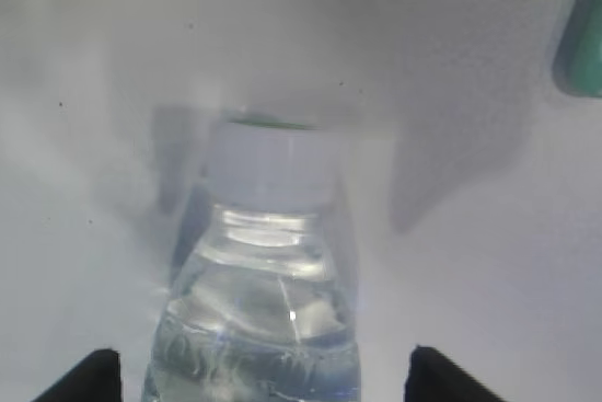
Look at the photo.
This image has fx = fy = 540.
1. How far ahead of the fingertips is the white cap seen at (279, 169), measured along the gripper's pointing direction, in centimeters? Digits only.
2.5
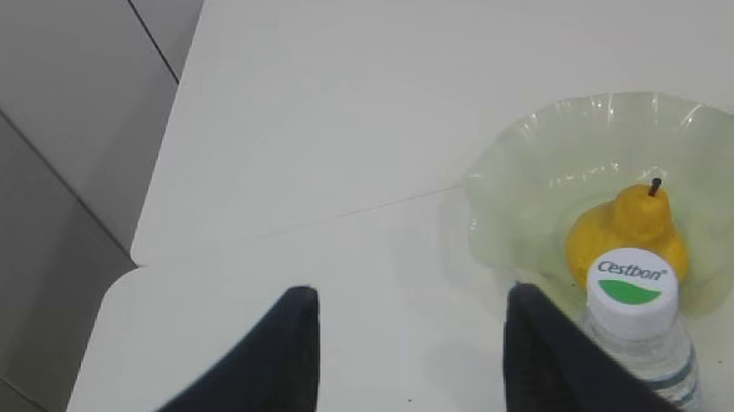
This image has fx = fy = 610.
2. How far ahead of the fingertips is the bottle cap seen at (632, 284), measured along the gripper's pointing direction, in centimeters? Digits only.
9.6
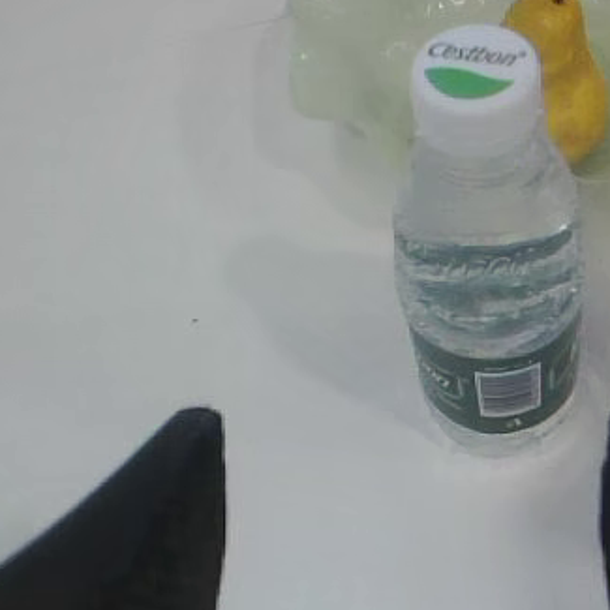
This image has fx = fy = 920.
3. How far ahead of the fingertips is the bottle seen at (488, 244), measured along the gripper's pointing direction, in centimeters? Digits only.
13.0
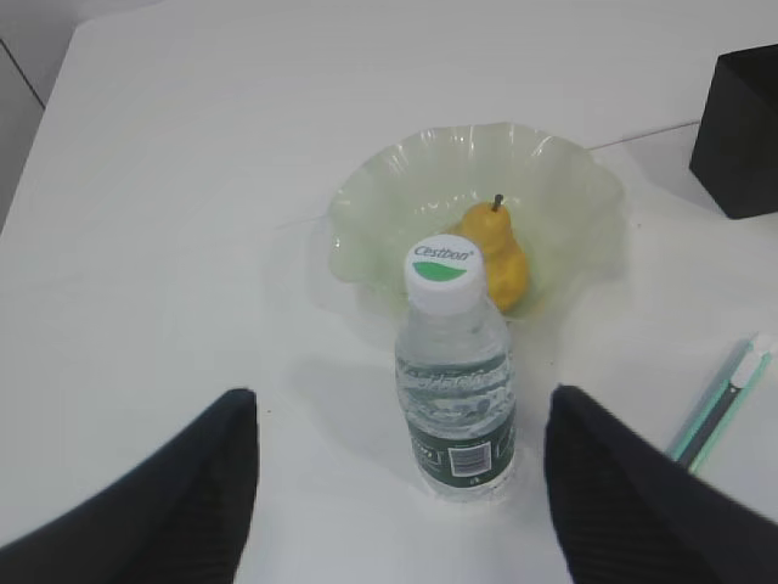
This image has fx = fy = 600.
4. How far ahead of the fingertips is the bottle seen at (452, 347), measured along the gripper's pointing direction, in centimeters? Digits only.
12.4
